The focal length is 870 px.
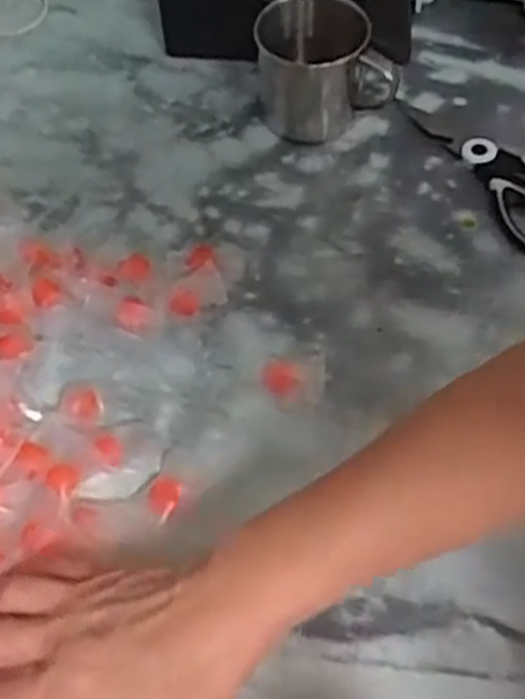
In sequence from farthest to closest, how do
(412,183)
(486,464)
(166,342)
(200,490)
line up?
(412,183), (166,342), (200,490), (486,464)

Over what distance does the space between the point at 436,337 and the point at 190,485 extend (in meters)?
0.180

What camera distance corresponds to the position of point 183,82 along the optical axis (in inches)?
27.42

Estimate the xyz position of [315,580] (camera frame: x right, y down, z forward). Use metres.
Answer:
(0.022, 0.097, 0.381)

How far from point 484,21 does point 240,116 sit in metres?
0.230

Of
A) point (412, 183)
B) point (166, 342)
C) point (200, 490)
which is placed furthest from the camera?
point (412, 183)

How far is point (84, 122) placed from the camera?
67.9 cm

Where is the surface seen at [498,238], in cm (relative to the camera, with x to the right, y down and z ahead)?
(16.1, -7.6, 58.8)

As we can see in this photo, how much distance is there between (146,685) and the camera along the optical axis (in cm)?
38.1

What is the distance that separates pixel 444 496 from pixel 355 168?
1.072 ft

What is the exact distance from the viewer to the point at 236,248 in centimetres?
59.6

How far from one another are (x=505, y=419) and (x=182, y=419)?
219 mm

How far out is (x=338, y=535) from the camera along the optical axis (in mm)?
380

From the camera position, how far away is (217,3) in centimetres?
65.9

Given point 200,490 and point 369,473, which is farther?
point 200,490

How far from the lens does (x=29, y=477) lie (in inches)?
19.98

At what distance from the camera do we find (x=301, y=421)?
51.4cm

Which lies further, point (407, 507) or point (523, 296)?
point (523, 296)

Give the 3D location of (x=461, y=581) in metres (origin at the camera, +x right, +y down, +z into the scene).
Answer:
(0.102, 0.119, 0.462)

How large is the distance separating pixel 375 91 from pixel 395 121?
50 mm

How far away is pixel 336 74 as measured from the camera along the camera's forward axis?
2.023 feet

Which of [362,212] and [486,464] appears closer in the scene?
[486,464]

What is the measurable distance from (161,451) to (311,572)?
0.522ft
